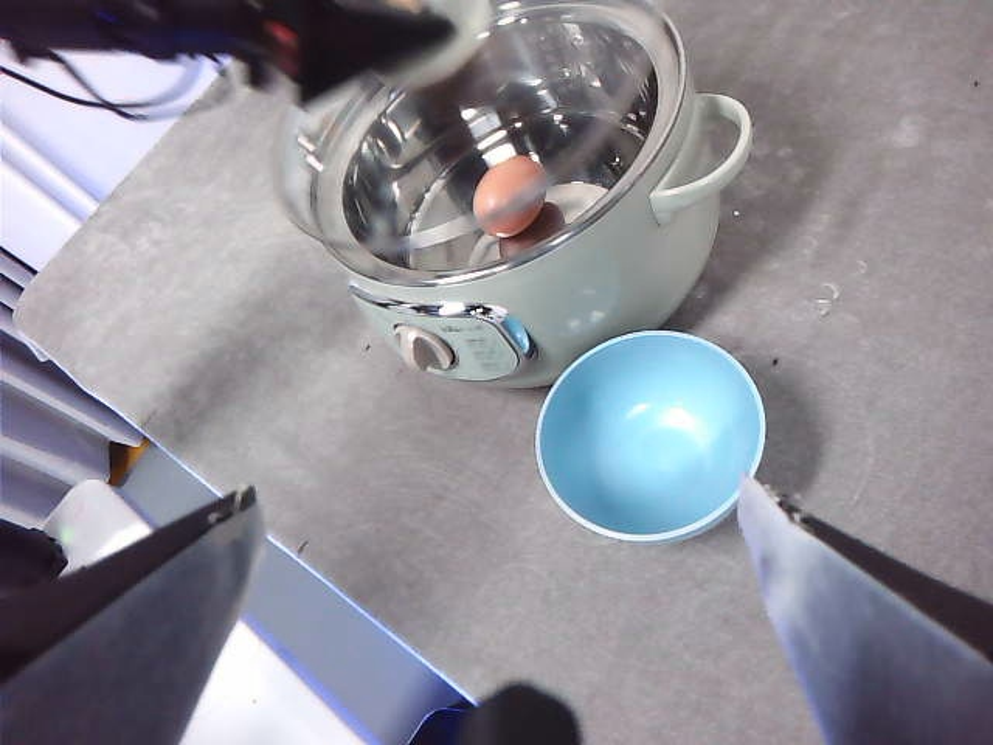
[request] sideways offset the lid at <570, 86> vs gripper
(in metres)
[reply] Right 0.041 metres
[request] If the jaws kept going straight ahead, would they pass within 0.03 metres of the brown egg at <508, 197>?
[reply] Yes
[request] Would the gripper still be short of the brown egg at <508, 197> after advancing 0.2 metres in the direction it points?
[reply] Yes
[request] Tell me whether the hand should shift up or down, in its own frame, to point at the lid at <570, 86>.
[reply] Up
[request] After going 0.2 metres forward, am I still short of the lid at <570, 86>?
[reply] Yes
